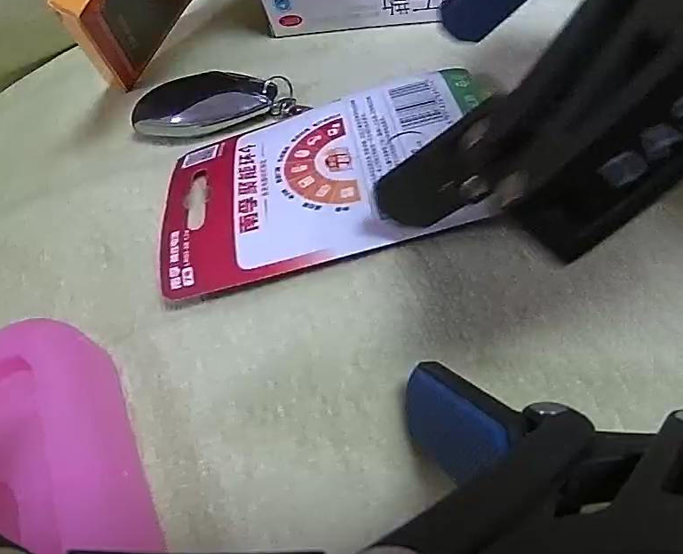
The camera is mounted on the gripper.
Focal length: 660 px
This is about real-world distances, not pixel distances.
Length of the straight line joining the spot at (302, 96) and the spot at (225, 13)?
11.7 centimetres
Length of the straight line joining the spot at (70, 406) and the spot at (316, 292)?
7.7 centimetres
Length of the straight line joining the spot at (132, 37) and the spot at (216, 534)?
22.9 centimetres
Guess how far the spot at (302, 96) is from the lens.
27.0 centimetres
